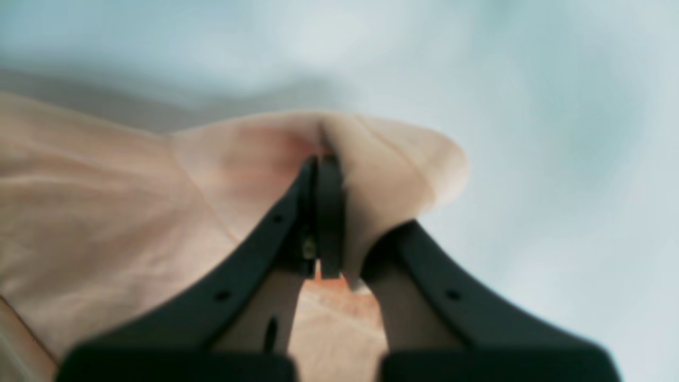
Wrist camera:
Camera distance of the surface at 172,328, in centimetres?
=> 5.0 cm, roughly.
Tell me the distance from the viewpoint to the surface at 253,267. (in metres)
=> 0.067 m from the camera.
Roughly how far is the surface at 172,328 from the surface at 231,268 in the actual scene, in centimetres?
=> Around 1.8 cm.
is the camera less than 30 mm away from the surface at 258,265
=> nope
